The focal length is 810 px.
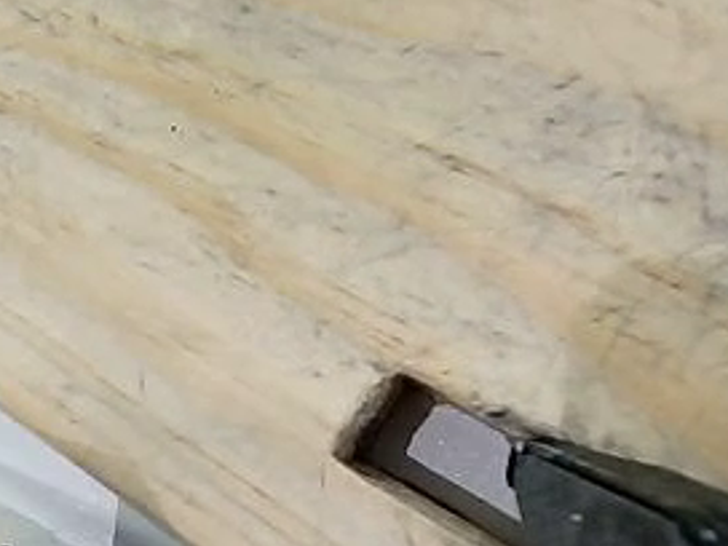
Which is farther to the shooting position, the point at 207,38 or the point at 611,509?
the point at 207,38

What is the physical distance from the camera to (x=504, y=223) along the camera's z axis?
107 millimetres

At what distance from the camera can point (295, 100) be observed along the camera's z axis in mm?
118

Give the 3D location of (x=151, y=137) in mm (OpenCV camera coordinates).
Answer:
(-31, -19, 119)

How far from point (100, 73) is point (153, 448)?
59mm

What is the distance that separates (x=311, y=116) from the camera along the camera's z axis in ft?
0.384

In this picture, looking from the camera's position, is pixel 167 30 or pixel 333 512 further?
pixel 167 30

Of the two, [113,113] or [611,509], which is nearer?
[611,509]

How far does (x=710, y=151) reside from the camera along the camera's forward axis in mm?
107

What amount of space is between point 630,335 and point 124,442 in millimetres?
63

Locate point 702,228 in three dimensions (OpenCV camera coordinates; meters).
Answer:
(0.038, -0.004, 0.104)

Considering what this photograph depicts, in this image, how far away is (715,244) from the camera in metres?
0.103

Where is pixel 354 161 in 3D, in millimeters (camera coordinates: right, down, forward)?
(-2, -14, 113)

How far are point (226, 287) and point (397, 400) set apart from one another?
0.027m

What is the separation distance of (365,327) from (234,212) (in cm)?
2.5

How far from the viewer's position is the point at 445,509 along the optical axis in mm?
96

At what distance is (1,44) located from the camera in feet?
0.425

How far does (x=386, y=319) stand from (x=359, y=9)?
46 mm

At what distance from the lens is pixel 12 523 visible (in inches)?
5.10

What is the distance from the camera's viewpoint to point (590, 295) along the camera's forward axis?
0.102 m

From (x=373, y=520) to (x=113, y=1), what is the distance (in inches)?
3.50
